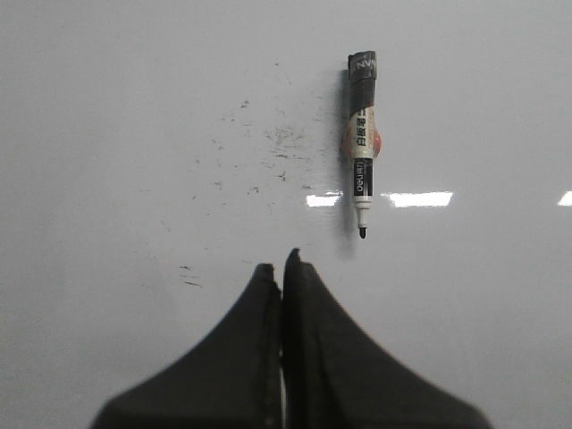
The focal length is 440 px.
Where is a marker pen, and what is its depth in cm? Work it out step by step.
Pixel: (364, 147)
Endpoints: (363, 52), (363, 238)
Apparent size = 238 − 52 = 186 px
Real size ≈ 13.6 cm
Depth = focal length × real size ÷ apparent size = 440 × 13.6 ÷ 186 = 32.2 cm
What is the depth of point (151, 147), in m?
0.342
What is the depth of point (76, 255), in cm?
33.6
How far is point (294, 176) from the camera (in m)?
0.343
